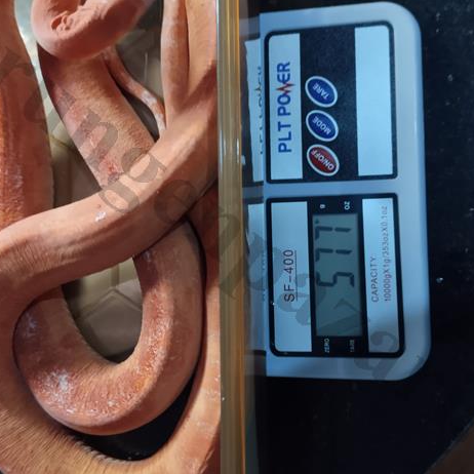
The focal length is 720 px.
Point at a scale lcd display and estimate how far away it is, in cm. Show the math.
Position in the image: (337, 275)
Endpoints: (334, 214), (340, 336)
Apparent size = √((340 - 334)² + (336 - 214)²) = 122 px
Actual size ≈ 5.3 cm
Depth = focal length × actual size / apparent size = 720 × 5.3 / 122 = 31.3 cm
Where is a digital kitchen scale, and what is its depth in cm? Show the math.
Position in the image: (336, 193)
Endpoints: (332, 8), (342, 378)
Apparent size = √((342 - 332)² + (378 - 8)²) = 370 px
Actual size ≈ 16.3 cm
Depth = focal length × actual size / apparent size = 720 × 16.3 / 370 = 31.7 cm
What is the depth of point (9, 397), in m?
0.36
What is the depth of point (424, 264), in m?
0.31
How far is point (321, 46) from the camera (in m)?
0.32
